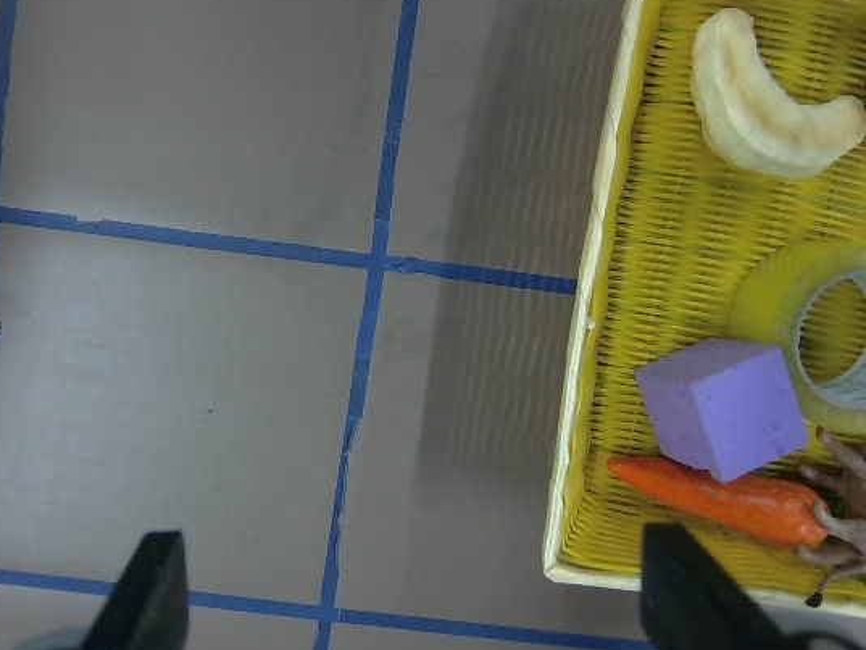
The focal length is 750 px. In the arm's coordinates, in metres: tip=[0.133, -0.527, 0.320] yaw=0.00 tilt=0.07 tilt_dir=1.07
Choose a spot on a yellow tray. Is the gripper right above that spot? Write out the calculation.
Yellow tray: at (681, 225)
Where the gripper would land: (360, 344)
Gap right in the picture ≈ 0.203 m
Gap up in the picture ≈ 0.071 m
Picture right, in the arm's axes = (cos(yaw), sin(yaw)) = (cos(0.00), sin(0.00)) = (1.000, 0.000)
Picture up, in the arm's axes = (-sin(yaw), cos(yaw)) = (0.000, 1.000)
Move = gap right × picture right + gap up × picture up = 0.203 × (1.000, 0.000) + 0.071 × (0.000, 1.000) = (0.203, 0.071) m
New position = tip + move = (0.133, -0.527) + (0.203, 0.071) = (0.336, -0.456) m
Distance to move = √(0.203² + 0.071²) = 0.215 m
Lined up (within 0.02 m)? 0.215 ≥ 0.02, so no
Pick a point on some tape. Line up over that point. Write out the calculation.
Tape: at (774, 300)
Where the gripper would land: (360, 344)
Gap right in the picture ≈ 0.240 m
Gap up in the picture ≈ 0.025 m
Picture right, in the arm's axes = (cos(yaw), sin(yaw)) = (cos(0.00), sin(0.00)) = (1.000, 0.000)
Picture up, in the arm's axes = (-sin(yaw), cos(yaw)) = (0.000, 1.000)
Move = gap right × picture right + gap up × picture up = 0.240 × (1.000, 0.000) + 0.025 × (0.000, 1.000) = (0.240, 0.025) m
New position = tip + move = (0.133, -0.527) + (0.240, 0.025) = (0.373, -0.502) m
Distance to move = √(0.240² + 0.025²) = 0.241 m
Already lined up (within 0.02 m)? 0.241 ≥ 0.02, so no
